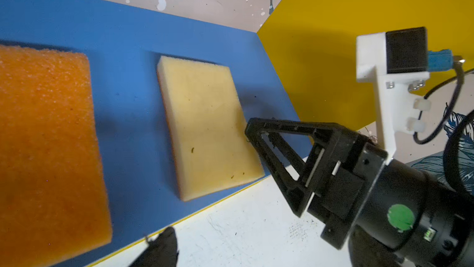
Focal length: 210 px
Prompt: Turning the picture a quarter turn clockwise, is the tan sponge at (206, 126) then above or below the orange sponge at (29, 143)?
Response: below

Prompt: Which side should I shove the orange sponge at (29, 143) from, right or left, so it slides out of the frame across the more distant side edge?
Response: left

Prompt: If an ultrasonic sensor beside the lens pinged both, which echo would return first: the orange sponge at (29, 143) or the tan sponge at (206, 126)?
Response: the orange sponge

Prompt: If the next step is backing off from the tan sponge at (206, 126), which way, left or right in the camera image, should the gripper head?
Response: right

